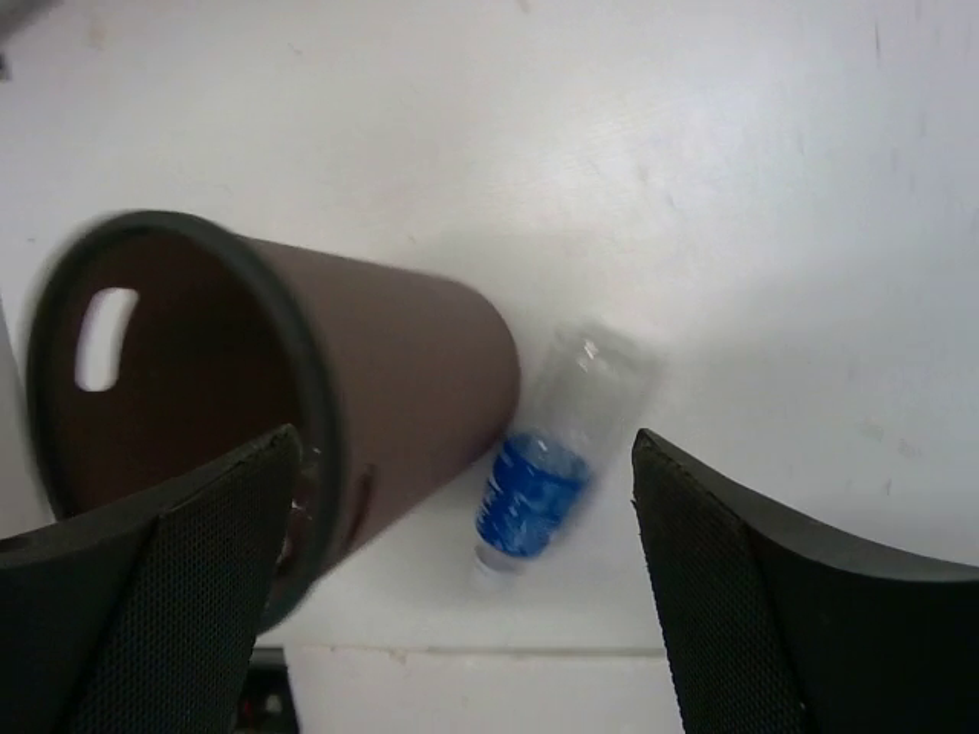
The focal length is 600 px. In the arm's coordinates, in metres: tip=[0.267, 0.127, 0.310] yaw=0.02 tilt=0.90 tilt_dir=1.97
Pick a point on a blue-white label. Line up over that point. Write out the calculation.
Blue-white label: pixel (528, 500)
Where the gripper would land: (658, 373)
Gap right in the image ≈ -0.073 m
Gap up in the image ≈ -0.085 m
Image right, in the arm's axes = (cos(yaw), sin(yaw)) = (cos(0.02), sin(0.02)) = (1.000, 0.020)
Image up, in the arm's axes = (-sin(yaw), cos(yaw)) = (-0.020, 1.000)
Move = gap right * image right + gap up * image up = -0.073 * (1.000, 0.020) + (-0.085) * (-0.020, 1.000) = (-0.071, -0.086) m
Goal = tip + move = (0.267, 0.127) + (-0.071, -0.086) = (0.196, 0.041) m
Distance to move = sqrt((-0.071)^2 + (-0.086)^2) = 0.112 m
Lined up before moving (within 0.02 m)? 0.112 >= 0.02, so no
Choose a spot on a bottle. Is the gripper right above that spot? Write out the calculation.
Bottle: pixel (589, 389)
Where the gripper would land: (658, 373)
Gap right in the image ≈ -0.049 m
Gap up in the image ≈ -0.014 m
Image right, in the arm's axes = (cos(yaw), sin(yaw)) = (cos(0.02), sin(0.02)) = (1.000, 0.020)
Image up, in the arm's axes = (-sin(yaw), cos(yaw)) = (-0.020, 1.000)
Move = gap right * image right + gap up * image up = -0.049 * (1.000, 0.020) + (-0.014) * (-0.020, 1.000) = (-0.049, -0.015) m
Goal = tip + move = (0.267, 0.127) + (-0.049, -0.015) = (0.218, 0.112) m
Distance to move = sqrt((-0.049)^2 + (-0.015)^2) = 0.051 m
Lined up (within 0.02 m)? 0.051 >= 0.02, so no
